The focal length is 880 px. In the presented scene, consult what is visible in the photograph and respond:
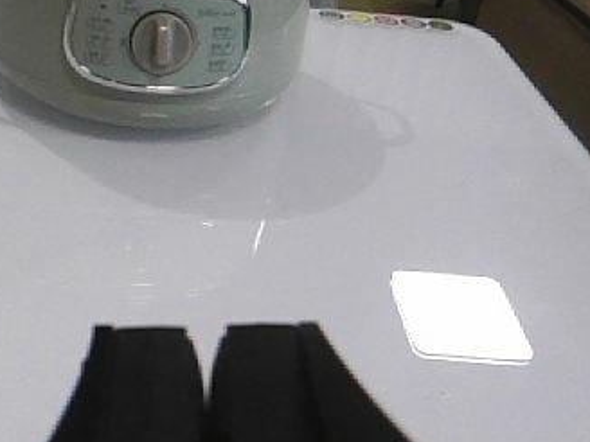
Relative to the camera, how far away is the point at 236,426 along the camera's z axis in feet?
0.33

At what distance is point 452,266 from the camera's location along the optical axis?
0.55 m

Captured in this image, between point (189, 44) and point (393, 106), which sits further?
point (393, 106)

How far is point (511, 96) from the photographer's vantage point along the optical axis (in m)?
0.79

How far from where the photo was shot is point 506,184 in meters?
0.65

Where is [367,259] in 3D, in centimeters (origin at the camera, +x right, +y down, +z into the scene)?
(4.3, 2.3, 54.1)

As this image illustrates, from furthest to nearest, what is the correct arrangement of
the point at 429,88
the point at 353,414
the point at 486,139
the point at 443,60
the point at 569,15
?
the point at 569,15 > the point at 443,60 > the point at 429,88 > the point at 486,139 > the point at 353,414

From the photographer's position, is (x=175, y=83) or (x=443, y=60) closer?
(x=175, y=83)

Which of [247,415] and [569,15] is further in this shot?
[569,15]

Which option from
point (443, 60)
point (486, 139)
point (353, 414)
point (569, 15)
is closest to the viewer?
point (353, 414)

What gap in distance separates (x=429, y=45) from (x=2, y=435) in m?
0.59

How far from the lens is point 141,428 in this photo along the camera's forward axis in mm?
97

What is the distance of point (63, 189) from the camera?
545mm

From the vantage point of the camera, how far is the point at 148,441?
9.6 centimetres

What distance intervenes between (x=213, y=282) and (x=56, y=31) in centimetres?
19.9

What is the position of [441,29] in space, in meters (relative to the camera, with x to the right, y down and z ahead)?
(0.145, -0.191, 0.892)

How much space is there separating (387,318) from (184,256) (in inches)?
4.68

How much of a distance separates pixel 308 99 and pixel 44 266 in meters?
0.30

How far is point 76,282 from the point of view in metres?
0.47

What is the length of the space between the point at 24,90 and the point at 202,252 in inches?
8.84

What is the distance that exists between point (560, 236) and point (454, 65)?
10.23 inches

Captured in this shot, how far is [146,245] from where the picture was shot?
0.51 metres

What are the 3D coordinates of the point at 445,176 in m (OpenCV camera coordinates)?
(0.106, -0.032, 0.646)
